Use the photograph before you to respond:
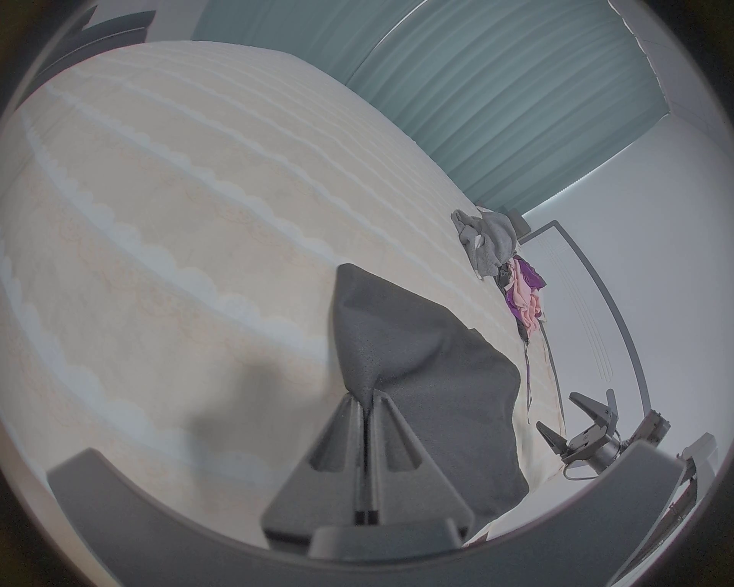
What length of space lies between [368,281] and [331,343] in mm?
57

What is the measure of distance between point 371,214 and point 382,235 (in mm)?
31

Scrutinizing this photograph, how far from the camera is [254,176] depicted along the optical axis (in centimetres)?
14.3

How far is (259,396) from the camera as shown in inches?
3.47

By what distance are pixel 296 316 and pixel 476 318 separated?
0.960ft

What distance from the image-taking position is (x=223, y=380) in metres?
0.080

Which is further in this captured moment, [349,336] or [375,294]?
[375,294]

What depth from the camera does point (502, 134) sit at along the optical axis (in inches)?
38.55

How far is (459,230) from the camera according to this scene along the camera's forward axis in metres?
0.469

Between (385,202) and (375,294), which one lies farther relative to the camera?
(385,202)

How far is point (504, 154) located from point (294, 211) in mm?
1716

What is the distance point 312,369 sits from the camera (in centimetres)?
11.3

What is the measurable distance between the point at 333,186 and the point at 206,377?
0.213 meters

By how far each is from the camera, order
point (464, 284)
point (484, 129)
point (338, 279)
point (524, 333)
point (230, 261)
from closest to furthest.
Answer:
point (230, 261), point (338, 279), point (464, 284), point (524, 333), point (484, 129)

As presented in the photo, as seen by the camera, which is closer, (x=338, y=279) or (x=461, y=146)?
(x=338, y=279)

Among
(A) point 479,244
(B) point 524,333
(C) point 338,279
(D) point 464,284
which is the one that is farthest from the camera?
(B) point 524,333

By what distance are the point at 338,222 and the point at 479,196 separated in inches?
68.00

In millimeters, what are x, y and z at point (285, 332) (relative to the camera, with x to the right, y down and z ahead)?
(-48, 23, 112)

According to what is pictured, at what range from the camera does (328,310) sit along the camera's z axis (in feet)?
0.453

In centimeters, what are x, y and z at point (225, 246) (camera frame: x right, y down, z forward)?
(-8.9, -3.0, 10.8)

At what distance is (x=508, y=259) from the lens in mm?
521

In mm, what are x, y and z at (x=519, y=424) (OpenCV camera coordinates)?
(289, 246, 273)

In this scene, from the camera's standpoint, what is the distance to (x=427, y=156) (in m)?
0.906
